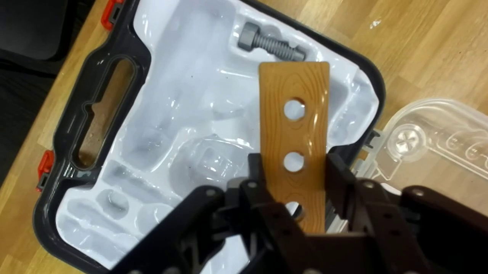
From the camera's point of view, which is nearer: the grey bolt at pixel [253, 40] or the wooden block at pixel [292, 80]?
wooden block
Determine the physical width of the wooden block at pixel [292, 80]. Answer in cm. A rough figure will do. Leave out the unit.
4
Please, the length of the wooden block at pixel [292, 80] in cm? A rough figure will do. Leave out the unit.
8
